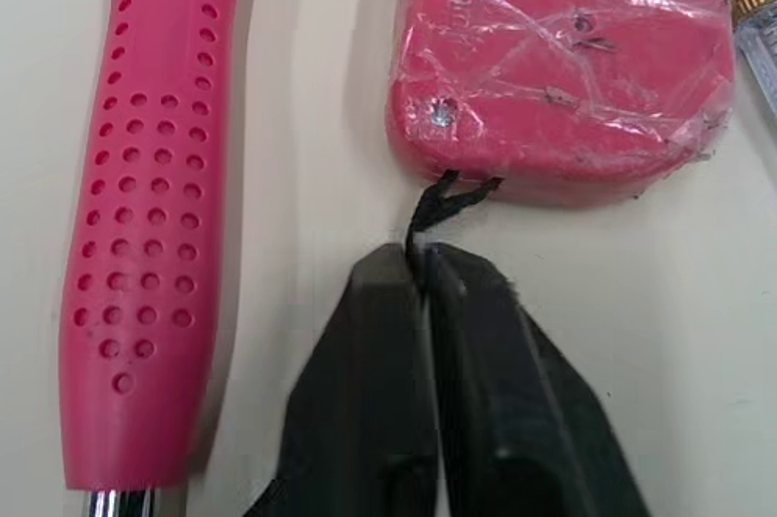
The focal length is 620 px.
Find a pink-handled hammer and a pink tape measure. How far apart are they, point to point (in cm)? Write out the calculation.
Pink-handled hammer: at (152, 189), depth ~ 9.6 cm
Pink tape measure: at (560, 47), depth ~ 10.4 cm
Offset across the image ~ 7.0 cm
Depth offset = 10.4 - 9.6 = 0.8 cm
Distance = sqrt(offset across the image**2 + depth offset**2) = sqrt(7.0**2 + 0.8**2) = 7.0 cm
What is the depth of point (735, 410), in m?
0.106
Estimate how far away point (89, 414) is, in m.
0.086
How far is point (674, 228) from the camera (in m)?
0.117
